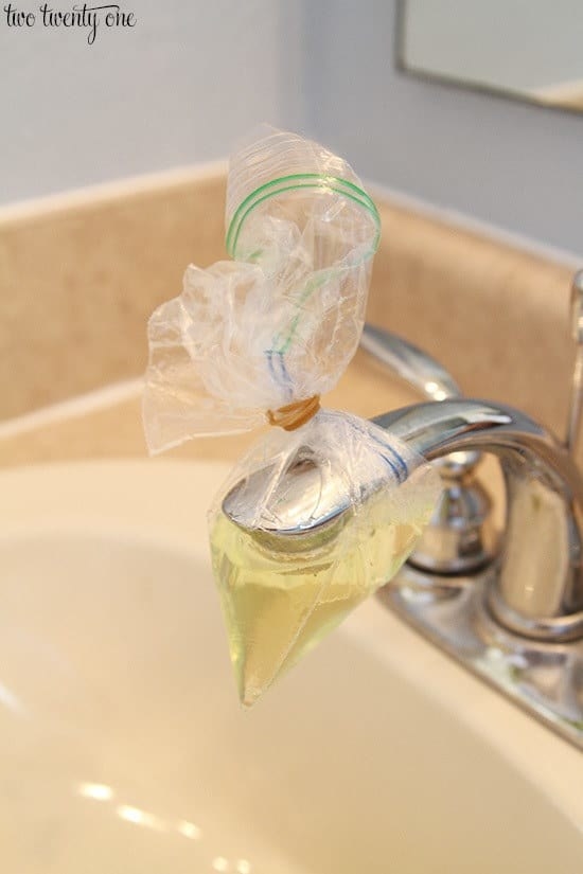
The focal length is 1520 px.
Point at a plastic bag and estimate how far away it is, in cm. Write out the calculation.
Pixel: (279, 378)
Edge pixels: (270, 128), (300, 654)
Apparent size = sqrt((300 - 270)**2 + (654 - 128)**2) = 527 px
Real size ~ 15.8 cm
Distance = focal length * real size / apparent size = 1520 * 15.8 / 527 = 45.6 cm
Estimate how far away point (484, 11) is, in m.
0.67
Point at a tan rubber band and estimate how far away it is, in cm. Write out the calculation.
Pixel: (295, 413)
Edge pixels: (269, 424), (319, 403)
Apparent size = sqrt((319 - 269)**2 + (424 - 403)**2) = 54 px
Real size ~ 1.6 cm
Distance = focal length * real size / apparent size = 1520 * 1.6 / 54 = 45.0 cm
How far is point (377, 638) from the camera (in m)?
0.60
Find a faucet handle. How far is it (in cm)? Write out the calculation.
Pixel: (460, 481)
Edge pixels: (401, 337), (471, 572)
Apparent size = sqrt((471 - 401)**2 + (572 - 337)**2) = 245 px
Real size ~ 9.6 cm
Distance = focal length * real size / apparent size = 1520 * 9.6 / 245 = 59.6 cm
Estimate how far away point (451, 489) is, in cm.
59.1
